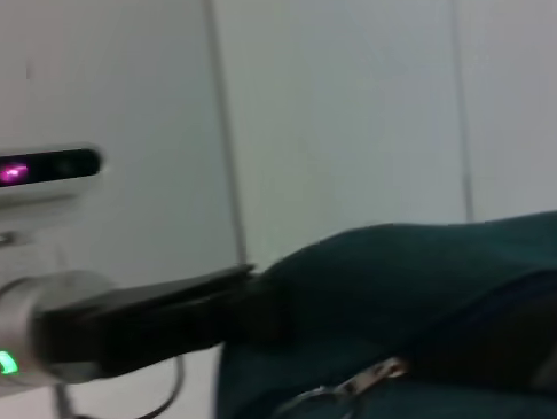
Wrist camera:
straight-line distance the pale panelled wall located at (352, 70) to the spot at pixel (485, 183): 0.25 metres
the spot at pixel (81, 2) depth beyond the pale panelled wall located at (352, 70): 0.37 metres
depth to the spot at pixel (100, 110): 1.24 metres
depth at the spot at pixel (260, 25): 1.06 metres
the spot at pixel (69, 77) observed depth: 1.22 metres
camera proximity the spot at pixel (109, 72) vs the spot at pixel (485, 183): the spot at pixel (485, 183)
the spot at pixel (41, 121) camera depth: 1.22 metres
